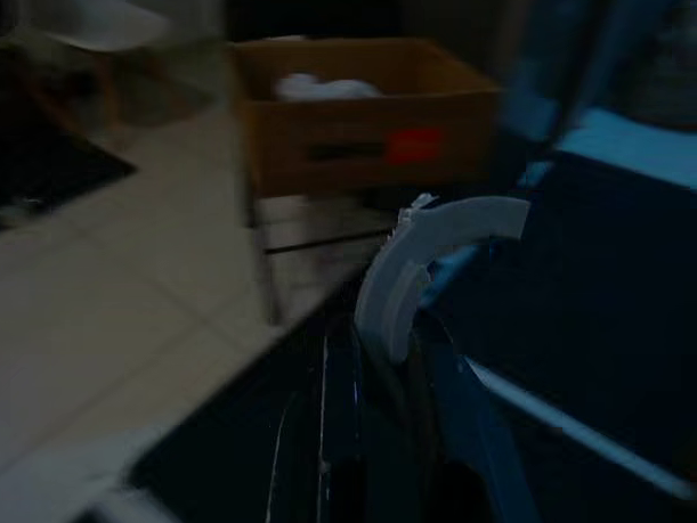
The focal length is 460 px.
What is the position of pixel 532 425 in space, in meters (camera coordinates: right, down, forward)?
(0.361, 0.323, 0.920)

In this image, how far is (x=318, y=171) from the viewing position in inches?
33.01

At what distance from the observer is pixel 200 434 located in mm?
895

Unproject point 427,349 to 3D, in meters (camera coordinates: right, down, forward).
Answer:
(0.013, 0.015, 0.078)

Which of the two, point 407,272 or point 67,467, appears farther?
point 67,467

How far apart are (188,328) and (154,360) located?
105 millimetres

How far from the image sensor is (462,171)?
2.988 feet

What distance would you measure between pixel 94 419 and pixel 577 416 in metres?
0.963

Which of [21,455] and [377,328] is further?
[21,455]

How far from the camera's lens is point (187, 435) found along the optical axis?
89.2cm

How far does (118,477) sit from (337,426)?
950mm

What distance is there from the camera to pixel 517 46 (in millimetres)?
986

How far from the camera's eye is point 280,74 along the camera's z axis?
3.144 feet

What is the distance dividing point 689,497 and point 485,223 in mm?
1045

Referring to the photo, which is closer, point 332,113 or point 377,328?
point 377,328

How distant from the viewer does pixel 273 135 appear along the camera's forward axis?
79.3 cm

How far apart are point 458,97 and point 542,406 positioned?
2.078 feet

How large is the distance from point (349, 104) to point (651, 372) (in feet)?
2.887

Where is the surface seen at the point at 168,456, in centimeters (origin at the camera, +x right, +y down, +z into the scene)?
(-33.5, 36.3, 86.4)

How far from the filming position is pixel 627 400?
3.204 ft

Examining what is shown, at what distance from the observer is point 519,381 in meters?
0.995
